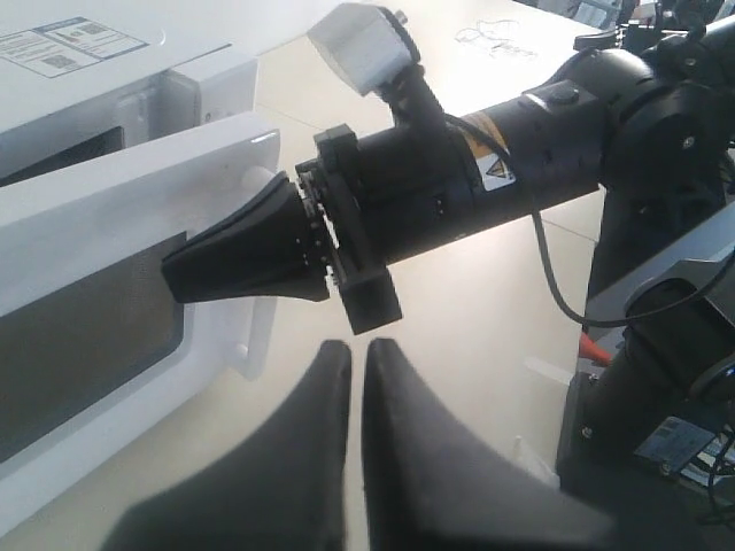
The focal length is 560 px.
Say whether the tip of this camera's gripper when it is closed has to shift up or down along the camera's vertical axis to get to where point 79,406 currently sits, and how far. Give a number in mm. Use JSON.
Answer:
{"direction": "down", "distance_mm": 66}

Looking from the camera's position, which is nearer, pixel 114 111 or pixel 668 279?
pixel 114 111

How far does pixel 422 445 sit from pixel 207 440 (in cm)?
44.4

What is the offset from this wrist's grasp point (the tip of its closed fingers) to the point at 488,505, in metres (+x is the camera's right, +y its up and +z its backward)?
(0.011, 0.006, 0.062)

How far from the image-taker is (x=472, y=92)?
3.918 feet

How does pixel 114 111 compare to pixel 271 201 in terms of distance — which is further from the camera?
pixel 114 111

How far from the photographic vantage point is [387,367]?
0.101m

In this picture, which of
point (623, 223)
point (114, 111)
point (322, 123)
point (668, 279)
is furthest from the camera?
point (623, 223)

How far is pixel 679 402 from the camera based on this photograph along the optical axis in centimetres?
46.1

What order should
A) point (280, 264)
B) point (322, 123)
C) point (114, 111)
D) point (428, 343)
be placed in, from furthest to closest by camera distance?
point (322, 123)
point (428, 343)
point (114, 111)
point (280, 264)

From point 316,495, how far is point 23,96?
364 mm

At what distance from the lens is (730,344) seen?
42.7cm

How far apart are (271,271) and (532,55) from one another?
54.05 inches

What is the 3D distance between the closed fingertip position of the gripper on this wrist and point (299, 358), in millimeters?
449

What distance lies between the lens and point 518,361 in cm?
61.3

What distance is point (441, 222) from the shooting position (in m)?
0.285

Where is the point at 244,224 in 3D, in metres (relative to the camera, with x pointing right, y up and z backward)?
(-0.059, 0.012, -0.273)

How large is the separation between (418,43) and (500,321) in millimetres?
925

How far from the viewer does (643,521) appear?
48.1cm

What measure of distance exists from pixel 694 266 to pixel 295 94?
744 millimetres

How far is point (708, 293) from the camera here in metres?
0.462

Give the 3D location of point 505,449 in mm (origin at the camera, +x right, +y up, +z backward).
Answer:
(129, -184, -524)

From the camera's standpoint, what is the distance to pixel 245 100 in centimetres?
46.2

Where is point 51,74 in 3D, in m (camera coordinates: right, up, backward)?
(-0.201, 0.113, -0.366)

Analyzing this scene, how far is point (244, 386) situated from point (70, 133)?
0.874 feet

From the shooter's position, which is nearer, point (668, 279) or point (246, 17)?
point (668, 279)

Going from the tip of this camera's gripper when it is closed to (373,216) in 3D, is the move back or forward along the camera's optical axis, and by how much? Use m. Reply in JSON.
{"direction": "forward", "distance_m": 0.160}
